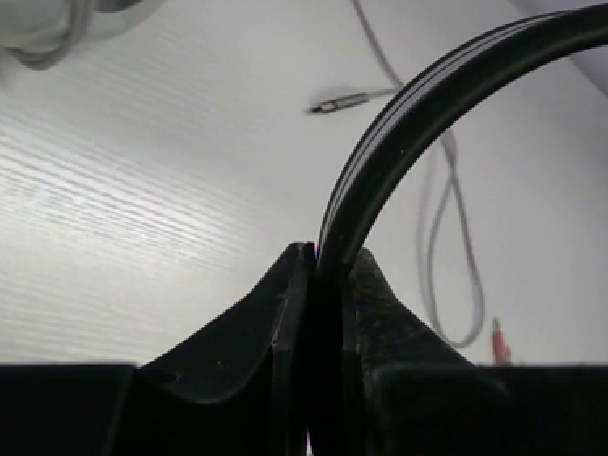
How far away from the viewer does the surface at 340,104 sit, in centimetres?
46.7
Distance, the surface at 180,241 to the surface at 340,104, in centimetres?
16.6
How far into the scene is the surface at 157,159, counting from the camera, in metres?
0.373
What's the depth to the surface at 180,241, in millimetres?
379
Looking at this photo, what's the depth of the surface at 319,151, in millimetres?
458
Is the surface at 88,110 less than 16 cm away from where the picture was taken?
No.
